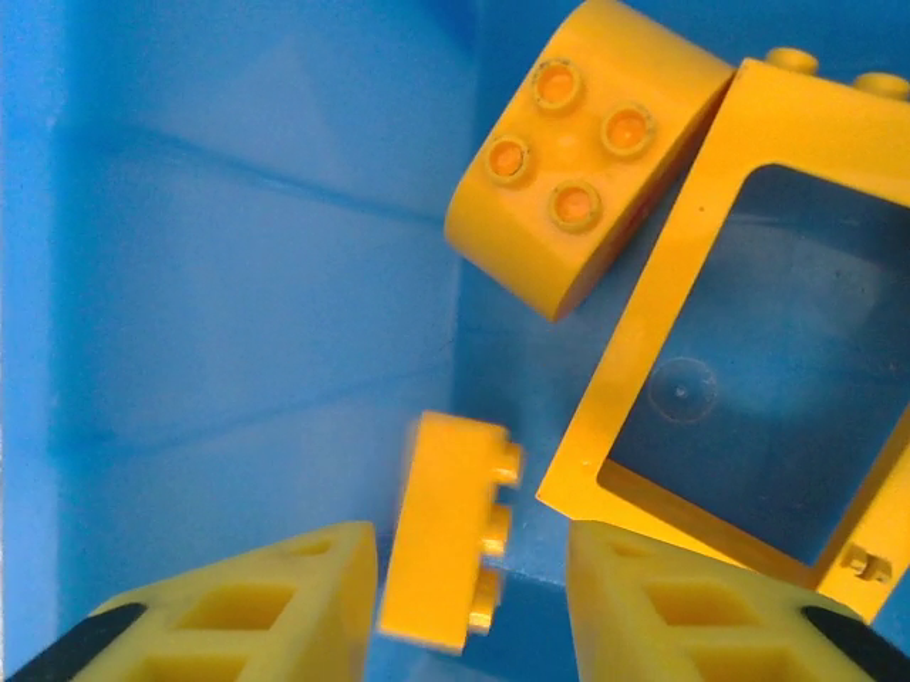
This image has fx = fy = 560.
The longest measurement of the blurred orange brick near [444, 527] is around 5 cm.
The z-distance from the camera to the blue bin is 9 cm.
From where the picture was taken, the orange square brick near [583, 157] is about 10 cm away.
